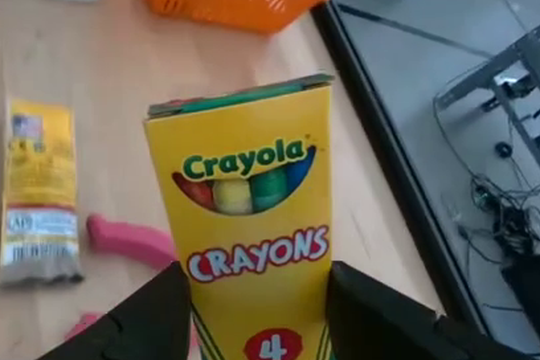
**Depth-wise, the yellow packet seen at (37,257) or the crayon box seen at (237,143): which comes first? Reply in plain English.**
That would be the crayon box.

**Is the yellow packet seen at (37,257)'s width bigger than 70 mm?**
No

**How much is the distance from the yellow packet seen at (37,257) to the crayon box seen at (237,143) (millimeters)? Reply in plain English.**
I get 139 mm.

